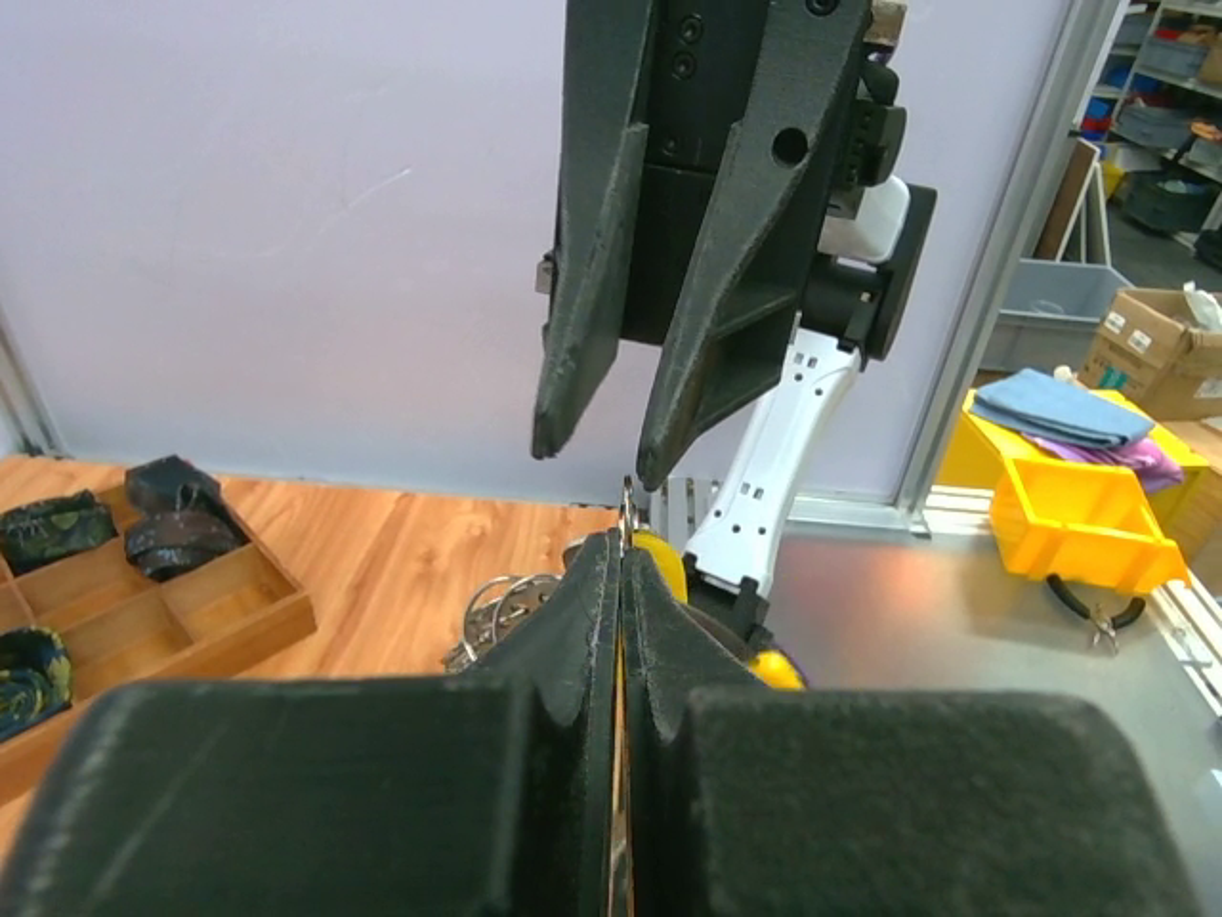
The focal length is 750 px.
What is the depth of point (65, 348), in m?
0.807
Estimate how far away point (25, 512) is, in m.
0.641
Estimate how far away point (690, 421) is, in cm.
16.3
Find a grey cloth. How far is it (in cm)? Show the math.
Position in the image: (1028, 402)
Opposite edges: (987, 386), (1132, 442)
Span in the image = sqrt((1132 - 987)^2 + (442 - 386)^2) = 155 px
Actual span ≈ 24.0 cm
Depth = focal length * actual span / span in the image = 750 * 24.0 / 155 = 116.1 cm
